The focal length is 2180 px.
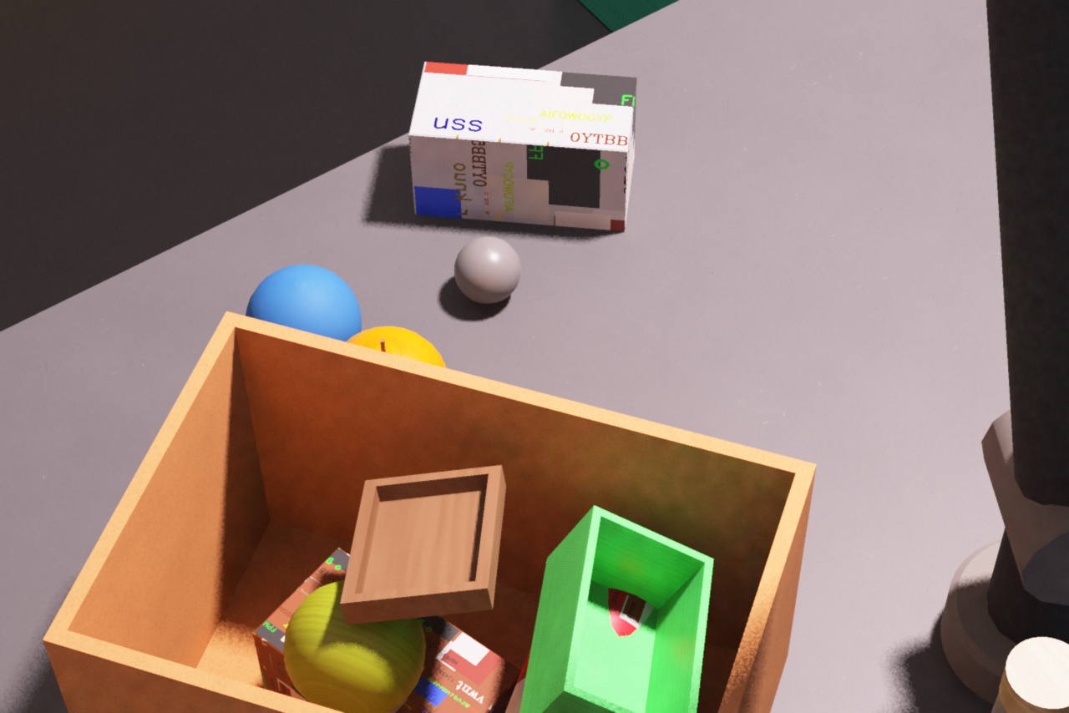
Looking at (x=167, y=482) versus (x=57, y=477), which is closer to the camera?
(x=167, y=482)

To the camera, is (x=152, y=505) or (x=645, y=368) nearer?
(x=152, y=505)

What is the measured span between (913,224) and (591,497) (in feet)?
1.190

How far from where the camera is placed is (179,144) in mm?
2515

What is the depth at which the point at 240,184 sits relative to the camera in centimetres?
247.4

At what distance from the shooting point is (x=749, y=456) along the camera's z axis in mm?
1019

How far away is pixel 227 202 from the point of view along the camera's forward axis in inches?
96.69

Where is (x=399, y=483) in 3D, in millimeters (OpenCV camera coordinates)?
(-66, 62, 1059)

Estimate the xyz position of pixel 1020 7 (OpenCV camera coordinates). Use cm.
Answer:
(17.1, -12.3, 76.8)

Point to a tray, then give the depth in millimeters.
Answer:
(425,546), 1028 millimeters

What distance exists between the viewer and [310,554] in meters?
1.188

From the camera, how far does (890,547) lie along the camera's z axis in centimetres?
119.0

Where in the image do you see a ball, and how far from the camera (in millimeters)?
(487, 270), 1274 millimeters

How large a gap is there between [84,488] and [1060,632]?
0.535 meters

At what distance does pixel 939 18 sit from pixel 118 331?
0.583m

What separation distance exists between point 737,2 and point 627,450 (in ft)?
1.712

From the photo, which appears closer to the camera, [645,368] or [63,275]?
[645,368]

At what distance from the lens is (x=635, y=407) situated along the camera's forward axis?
1.253 meters

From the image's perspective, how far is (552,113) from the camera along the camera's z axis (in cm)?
130.5
